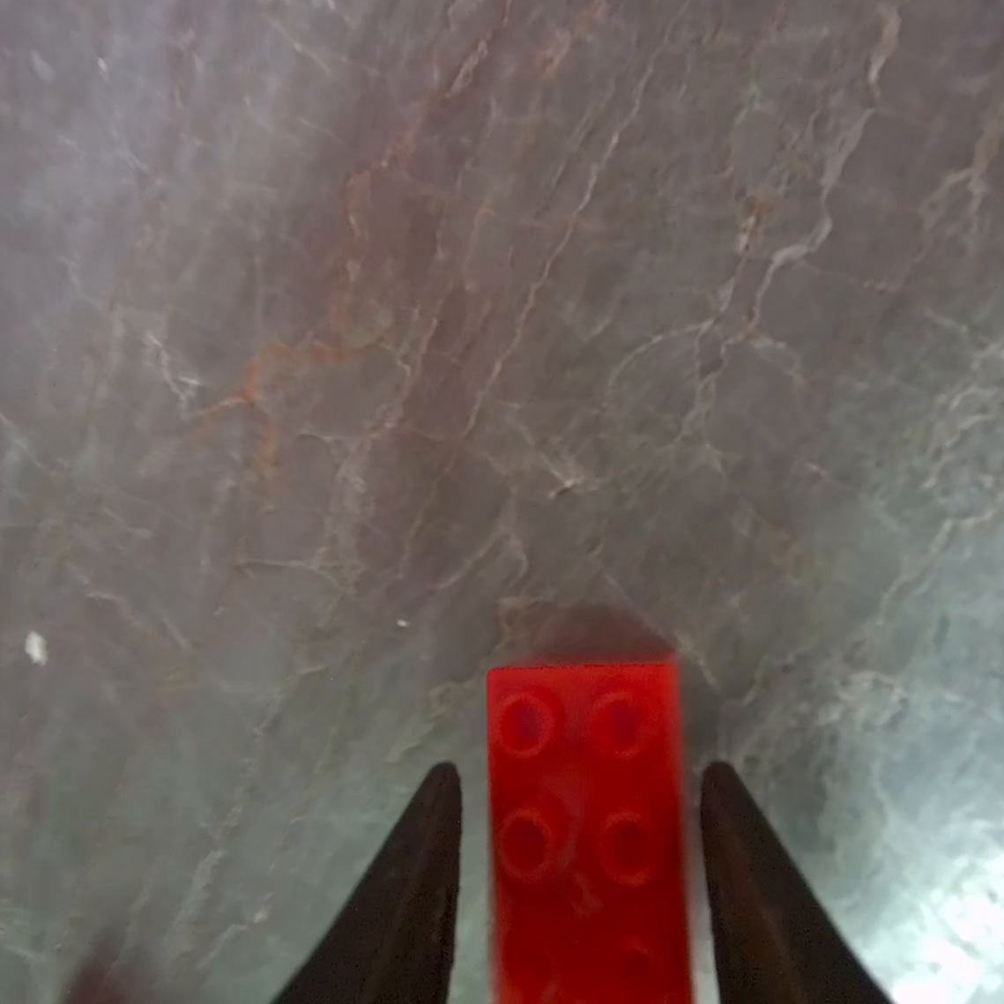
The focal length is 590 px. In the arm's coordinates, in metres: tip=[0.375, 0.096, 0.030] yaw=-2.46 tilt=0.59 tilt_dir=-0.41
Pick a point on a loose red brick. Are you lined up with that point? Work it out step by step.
Loose red brick: at (586, 826)
Going straight down, the gripper lands at: (585, 801)
Gap right in the image ≈ 0.001 m
Gap up in the image ≈ -0.002 m
Image right, in the arm's axes = (cos(yaw), sin(yaw)) = (cos(-2.46), sin(-2.46)) = (-0.777, -0.630)
Image up, in the arm's axes = (-sin(yaw), cos(yaw)) = (0.630, -0.777)
Move = gap right · image right + gap up · image up = 0.001 · (-0.777, -0.630) + (-0.002) · (0.630, -0.777) = (-0.002, 0.001) m
Goal = tip + move = (0.375, 0.096) + (-0.002, 0.001) = (0.373, 0.097) m
Length of the move = √((-0.002)² + 0.001²) = 0.002 m
Lined up (within 0.02 m)? 0.002 < 0.02, so yes
